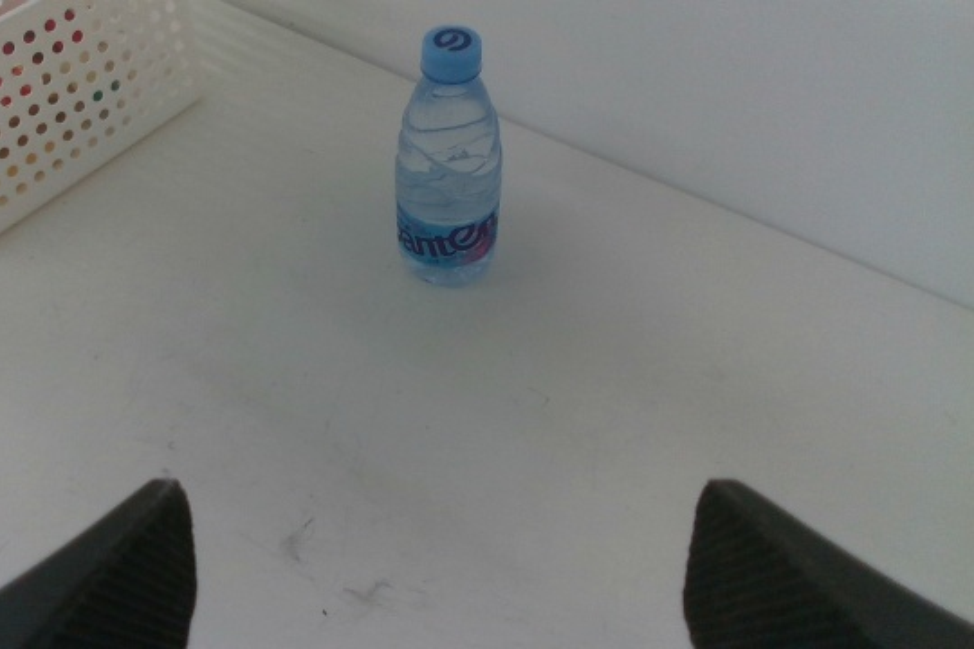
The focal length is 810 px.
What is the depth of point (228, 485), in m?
0.460
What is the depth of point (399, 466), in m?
0.468
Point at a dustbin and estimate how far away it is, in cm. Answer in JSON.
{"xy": [38, 91], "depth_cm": 53.9}
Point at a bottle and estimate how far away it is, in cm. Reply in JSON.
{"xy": [450, 164], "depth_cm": 46.2}
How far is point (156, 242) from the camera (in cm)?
57.4
